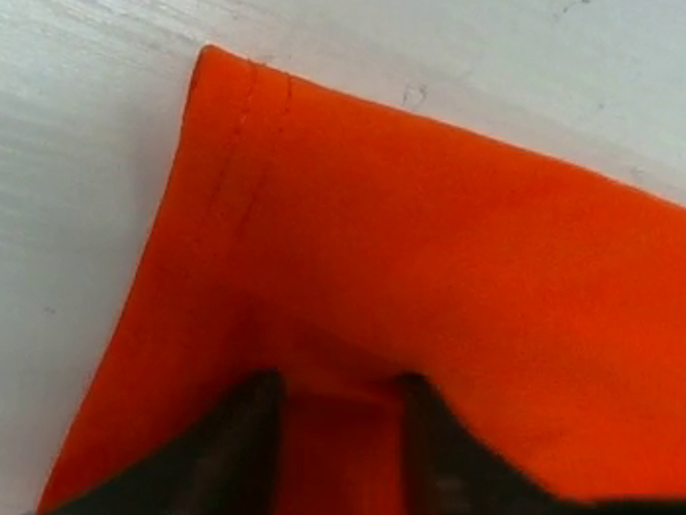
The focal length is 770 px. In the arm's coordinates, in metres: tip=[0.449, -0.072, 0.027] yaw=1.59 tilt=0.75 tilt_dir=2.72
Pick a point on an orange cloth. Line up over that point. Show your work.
Orange cloth: at (639, 348)
Going straight down, the gripper lands at: (326, 381)
Offset right in the picture ≈ 0.071 m
Offset up in the picture ≈ 0.002 m
Picture right, in the arm's axes = (cos(yaw), sin(yaw)) = (cos(1.59), sin(1.59)) = (-0.019, 1.000)
Picture up, in the arm's axes = (-sin(yaw), cos(yaw)) = (-1.000, -0.019)
Move = offset right × picture right + offset up × picture up = 0.071 × (-0.019, 1.000) + 0.002 × (-1.000, -0.019) = (-0.003, 0.071) m
New position = tip + move = (0.449, -0.072) + (-0.003, 0.071) = (0.446, -0.001) m
Length of the move = √((-0.003)² + 0.071²) = 0.071 m
Lined up to begin with (within 0.02 m)? 0.071 ≥ 0.02, so no
